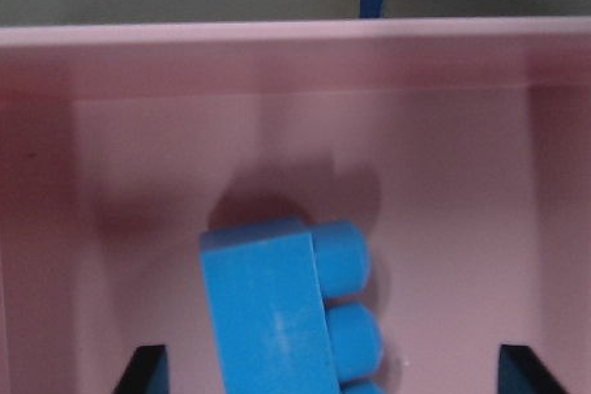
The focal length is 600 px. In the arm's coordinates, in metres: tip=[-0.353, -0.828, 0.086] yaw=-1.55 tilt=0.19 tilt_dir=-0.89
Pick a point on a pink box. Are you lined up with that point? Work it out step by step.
Pink box: pixel (515, 162)
Going straight down, the gripper lands at: (307, 309)
Offset right in the picture ≈ 0.096 m
Offset up in the picture ≈ 0.047 m
Picture right, in the arm's axes = (cos(yaw), sin(yaw)) = (cos(-1.55), sin(-1.55)) = (0.021, -1.000)
Picture up, in the arm's axes = (-sin(yaw), cos(yaw)) = (1.000, 0.021)
Move = offset right * picture right + offset up * picture up = 0.096 * (0.021, -1.000) + 0.047 * (1.000, 0.021) = (0.049, -0.095) m
Goal = tip + move = (-0.353, -0.828) + (0.049, -0.095) = (-0.304, -0.923) m
Length of the move = sqrt(0.049^2 + (-0.095)^2) = 0.107 m
Lined up (within 0.02 m)? 0.107 >= 0.02, so no
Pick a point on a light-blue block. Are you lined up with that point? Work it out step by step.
Light-blue block: pixel (290, 351)
Going straight down, the gripper lands at: (307, 309)
Offset right in the picture ≈ -0.006 m
Offset up in the picture ≈ -0.015 m
Picture right, in the arm's axes = (cos(yaw), sin(yaw)) = (cos(-1.55), sin(-1.55)) = (0.021, -1.000)
Picture up, in the arm's axes = (-sin(yaw), cos(yaw)) = (1.000, 0.021)
Move = offset right * picture right + offset up * picture up = -0.006 * (0.021, -1.000) + (-0.015) * (1.000, 0.021) = (-0.015, 0.006) m
Goal = tip + move = (-0.353, -0.828) + (-0.015, 0.006) = (-0.368, -0.822) m
Length of the move = sqrt((-0.015)^2 + 0.006^2) = 0.016 m
Lined up (within 0.02 m)? 0.016 < 0.02, so yes
